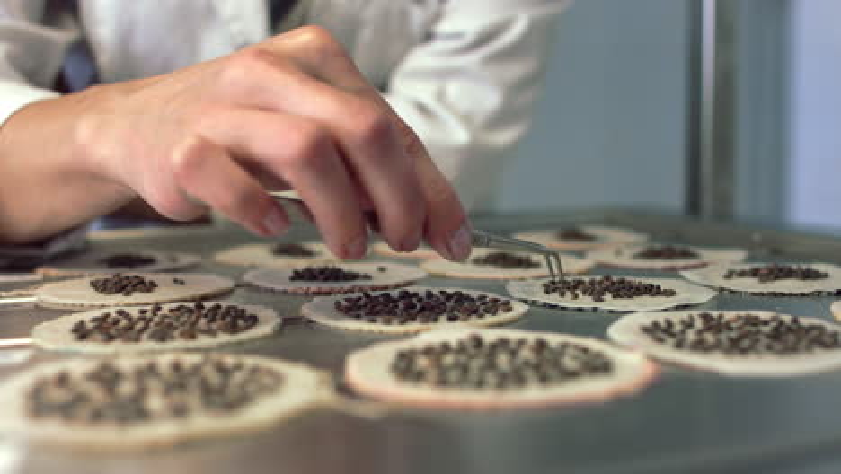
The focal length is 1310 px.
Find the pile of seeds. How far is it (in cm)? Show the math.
Location: (151, 392)
Endpoints: (27, 401), (283, 381)
Size in the image = sqrt((283 - 27)^2 + (401 - 381)^2) = 257 px
Actual size ≈ 5.3 cm
Distance from the camera = focal length * actual size / size in the image = 1310 * 5.3 / 257 = 27.0 cm
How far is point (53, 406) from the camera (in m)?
0.262
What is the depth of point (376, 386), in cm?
27.4
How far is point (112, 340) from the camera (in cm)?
31.5
